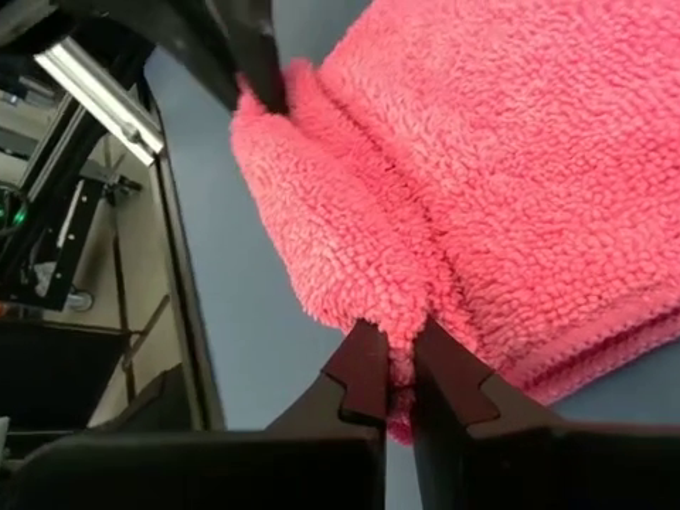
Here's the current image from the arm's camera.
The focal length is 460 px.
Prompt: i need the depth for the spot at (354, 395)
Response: The spot at (354, 395) sits 6.7 cm from the camera.

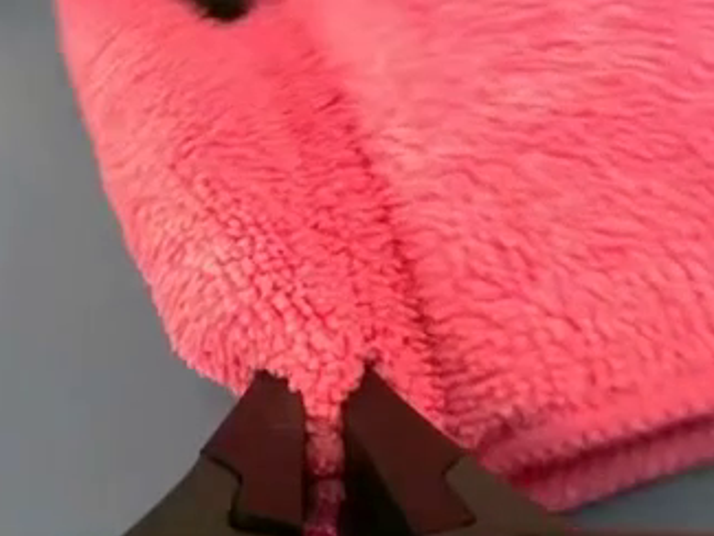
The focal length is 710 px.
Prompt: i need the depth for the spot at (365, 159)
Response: The spot at (365, 159) sits 14.5 cm from the camera.

